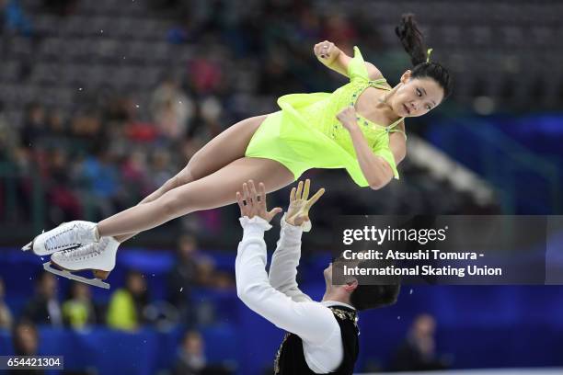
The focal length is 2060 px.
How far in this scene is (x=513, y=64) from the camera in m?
23.6

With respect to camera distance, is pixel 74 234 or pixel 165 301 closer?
pixel 74 234

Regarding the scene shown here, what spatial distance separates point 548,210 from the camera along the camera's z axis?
777 inches

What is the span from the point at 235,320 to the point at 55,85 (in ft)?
18.9

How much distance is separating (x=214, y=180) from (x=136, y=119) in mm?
8866

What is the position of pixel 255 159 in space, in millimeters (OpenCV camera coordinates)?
(-134, -143, 10523)

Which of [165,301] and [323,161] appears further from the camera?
[165,301]

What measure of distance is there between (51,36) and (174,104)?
14.4ft

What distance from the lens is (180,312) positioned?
16.4 metres

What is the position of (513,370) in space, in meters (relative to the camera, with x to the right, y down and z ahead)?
(1.91, 1.51, 16.97)

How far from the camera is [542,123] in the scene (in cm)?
2225

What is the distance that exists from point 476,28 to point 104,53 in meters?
5.02

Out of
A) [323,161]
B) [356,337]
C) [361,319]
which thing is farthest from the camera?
[361,319]

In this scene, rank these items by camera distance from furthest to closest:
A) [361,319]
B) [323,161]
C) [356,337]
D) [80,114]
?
[80,114]
[361,319]
[323,161]
[356,337]

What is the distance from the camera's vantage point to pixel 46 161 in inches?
706

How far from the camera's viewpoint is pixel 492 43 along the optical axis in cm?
2459

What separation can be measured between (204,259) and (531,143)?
20.0 feet

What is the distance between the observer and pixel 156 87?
20.7 m

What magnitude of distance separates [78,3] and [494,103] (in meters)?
5.04

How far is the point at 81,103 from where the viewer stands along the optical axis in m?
20.1

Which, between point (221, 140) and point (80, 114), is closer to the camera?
point (221, 140)

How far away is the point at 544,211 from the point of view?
19.6 metres

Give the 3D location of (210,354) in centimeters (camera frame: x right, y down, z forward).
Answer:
(-56, 131, 1614)
